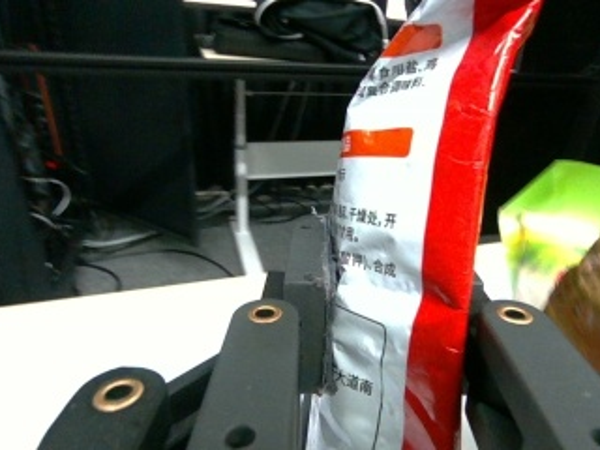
Between the spot at [44, 332] and the spot at [527, 175], what's the distance (inches)?
Answer:
59.7
What distance is the spot at [527, 175] from the camera at (inches)?
Answer:
55.7
Please compute the straight-line distance between the spot at [460, 267] and the spot at [150, 147]. Report lengths in inches.
Answer:
54.7
